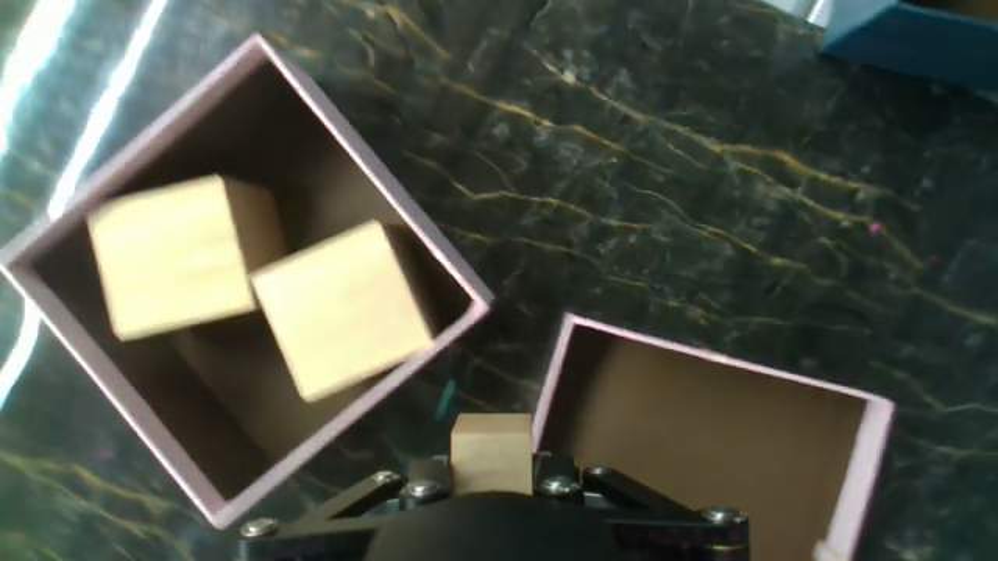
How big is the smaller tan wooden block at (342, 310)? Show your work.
Actual size ≈ 6.1 cm
Edges: (276, 340), (408, 282)
Size in the image = sqrt((408 - 276)^2 + (340 - 282)^2) = 144 px
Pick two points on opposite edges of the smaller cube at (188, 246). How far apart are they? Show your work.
Actual size ≈ 5.9 cm
Edges: (174, 185), (206, 321)
Size in the image = sqrt((206 - 174)^2 + (321 - 185)^2) = 140 px
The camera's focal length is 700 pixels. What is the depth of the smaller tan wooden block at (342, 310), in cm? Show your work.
Depth = focal length * actual size / size in the image = 700 * 6.1 / 144 = 29.7 cm
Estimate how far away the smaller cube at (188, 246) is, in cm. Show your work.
Depth = focal length * actual size / size in the image = 700 * 5.9 / 140 = 29.5 cm
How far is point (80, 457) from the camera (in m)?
0.367
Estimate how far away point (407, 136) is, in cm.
35.7
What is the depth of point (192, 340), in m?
0.361
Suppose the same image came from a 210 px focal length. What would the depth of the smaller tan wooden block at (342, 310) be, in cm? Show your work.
Depth = focal length * actual size / size in the image = 210 * 6.1 / 144 = 8.9 cm
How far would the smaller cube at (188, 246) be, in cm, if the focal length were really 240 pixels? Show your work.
Depth = focal length * actual size / size in the image = 240 * 5.9 / 140 = 10.1 cm
